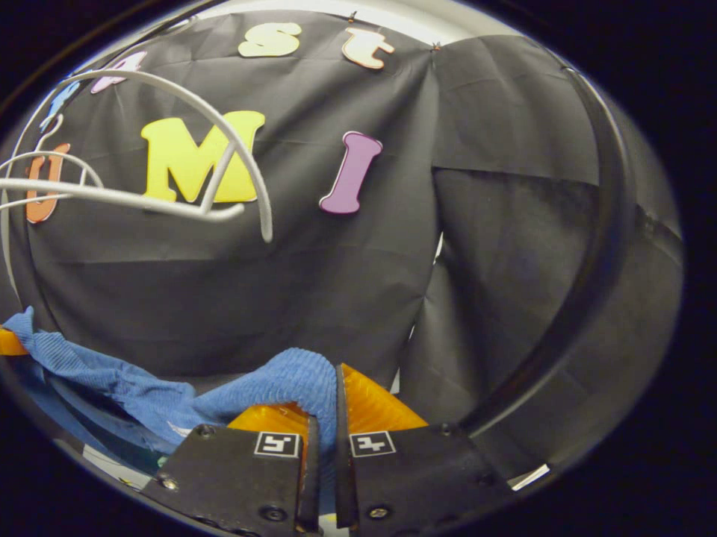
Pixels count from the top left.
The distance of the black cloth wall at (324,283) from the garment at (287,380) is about 688 millimetres.
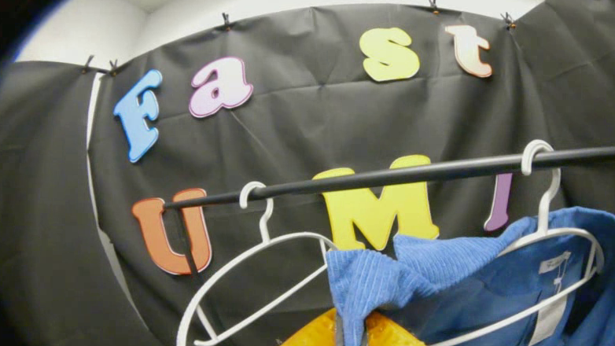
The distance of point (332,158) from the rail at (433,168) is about 478 millimetres.
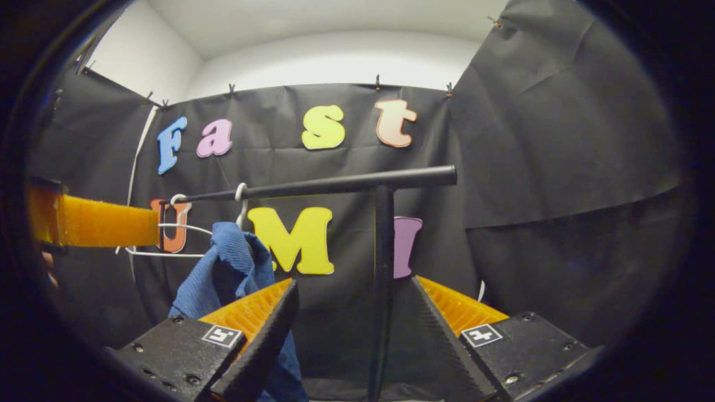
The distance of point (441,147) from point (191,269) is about 1229 millimetres.
